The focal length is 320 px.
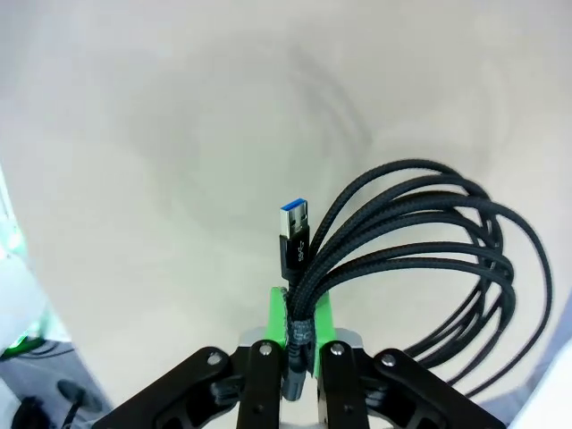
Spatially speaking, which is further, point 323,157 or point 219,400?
point 323,157

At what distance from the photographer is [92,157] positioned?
211 mm

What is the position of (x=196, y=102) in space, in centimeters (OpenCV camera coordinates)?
(-6.1, -7.9, 20.0)

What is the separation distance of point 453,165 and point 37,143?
0.33 metres

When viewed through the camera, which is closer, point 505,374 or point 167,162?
point 167,162

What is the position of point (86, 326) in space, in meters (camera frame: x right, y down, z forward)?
(-0.210, 0.110, 0.279)

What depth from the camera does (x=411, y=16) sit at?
0.18 meters

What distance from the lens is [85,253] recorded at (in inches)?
9.61

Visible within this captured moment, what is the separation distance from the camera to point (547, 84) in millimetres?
192

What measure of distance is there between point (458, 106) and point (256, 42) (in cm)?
14.9

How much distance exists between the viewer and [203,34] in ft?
0.59

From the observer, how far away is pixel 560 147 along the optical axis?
21.5cm

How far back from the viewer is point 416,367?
0.09 meters

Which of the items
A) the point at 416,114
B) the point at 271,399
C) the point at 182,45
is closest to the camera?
the point at 271,399

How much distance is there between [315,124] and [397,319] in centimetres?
19.1

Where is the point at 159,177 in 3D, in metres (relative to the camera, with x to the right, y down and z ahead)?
(-0.093, -0.032, 0.221)

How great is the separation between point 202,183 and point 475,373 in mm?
384

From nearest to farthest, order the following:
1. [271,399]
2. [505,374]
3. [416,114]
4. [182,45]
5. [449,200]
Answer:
1. [271,399]
2. [449,200]
3. [182,45]
4. [416,114]
5. [505,374]

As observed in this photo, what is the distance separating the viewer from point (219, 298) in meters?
0.27

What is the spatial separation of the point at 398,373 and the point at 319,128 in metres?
0.17

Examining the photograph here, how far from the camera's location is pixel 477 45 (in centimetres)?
18.3

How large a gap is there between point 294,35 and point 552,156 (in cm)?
24.6
